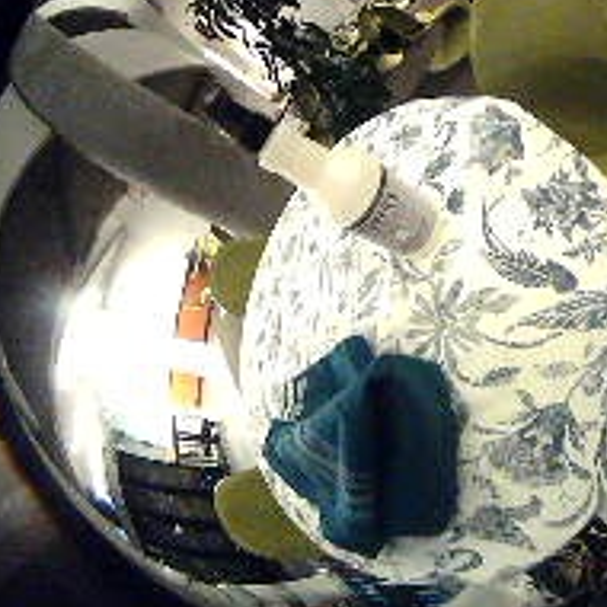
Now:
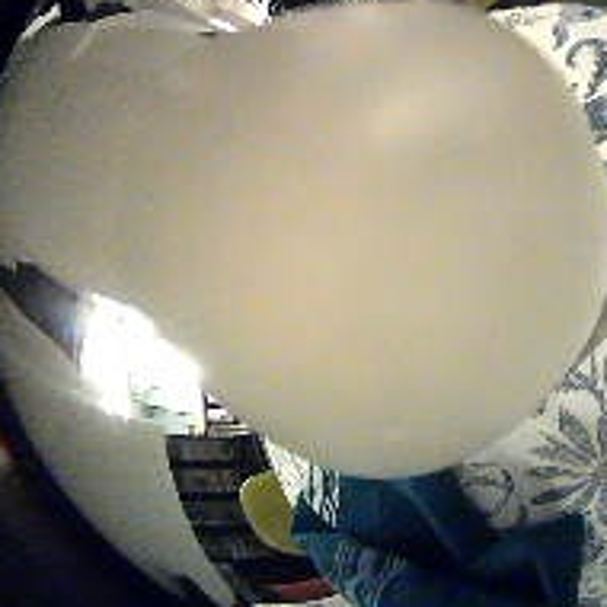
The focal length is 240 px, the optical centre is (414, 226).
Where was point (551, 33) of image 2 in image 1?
[433, 119]
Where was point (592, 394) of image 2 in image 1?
[428, 283]
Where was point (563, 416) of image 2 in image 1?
[417, 297]
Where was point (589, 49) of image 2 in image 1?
[448, 127]
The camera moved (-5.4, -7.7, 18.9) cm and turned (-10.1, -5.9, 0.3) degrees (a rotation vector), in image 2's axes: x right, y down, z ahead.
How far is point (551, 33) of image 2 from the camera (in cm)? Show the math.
In image 1: (433, 119)
Lens distortion: too large to triangulate
Depth by eye ~ 16.1 cm
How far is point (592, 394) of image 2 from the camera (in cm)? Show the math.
In image 1: (428, 283)
Lens distortion: too large to triangulate
Depth by eye ~ 9.5 cm
